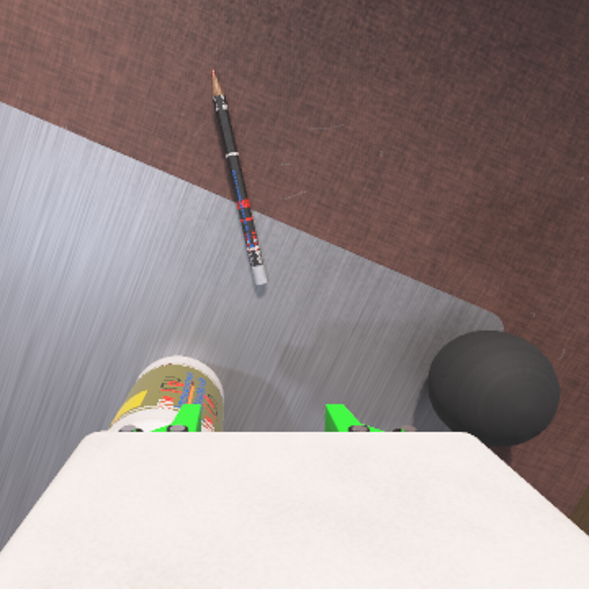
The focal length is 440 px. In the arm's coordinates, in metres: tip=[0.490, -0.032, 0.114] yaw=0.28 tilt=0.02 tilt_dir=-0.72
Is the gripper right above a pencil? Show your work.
Pencil: pixel (238, 182)
Where the gripper would land: (249, 335)
Gap right in the image ≈ -0.008 m
Gap up in the image ≈ 0.094 m
Image right, in the arm's axes = (cos(yaw), sin(yaw)) = (cos(0.28), sin(0.28)) = (0.961, 0.276)
Image up, in the arm's axes = (-sin(yaw), cos(yaw)) = (-0.276, 0.961)
Move = gap right × image right + gap up × image up = -0.008 × (0.961, 0.276) + 0.094 × (-0.276, 0.961) = (-0.034, 0.088) m
New position = tip + move = (0.490, -0.032) + (-0.034, 0.088) = (0.456, 0.056) m
Length of the move = √((-0.034)² + 0.088²) = 0.094 m
Lined up (within 0.02 m)? 0.094 ≥ 0.02, so no
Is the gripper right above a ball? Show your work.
Ball: pixel (493, 388)
Where the gripper would land: (249, 335)
Gap right in the image ≈ 0.124 m
Gap up in the image ≈ -0.012 m
Image right, in the arm's axes = (cos(yaw), sin(yaw)) = (cos(0.28), sin(0.28)) = (0.961, 0.276)
Image up, in the arm's axes = (-sin(yaw), cos(yaw)) = (-0.276, 0.961)
Move = gap right × image right + gap up × image up = 0.124 × (0.961, 0.276) + (-0.012) × (-0.276, 0.961) = (0.122, 0.023) m
New position = tip + move = (0.490, -0.032) + (0.122, 0.023) = (0.612, -0.009) m
Length of the move = √(0.122² + 0.023²) = 0.124 m
Lined up (within 0.02 m)? 0.124 ≥ 0.02, so no
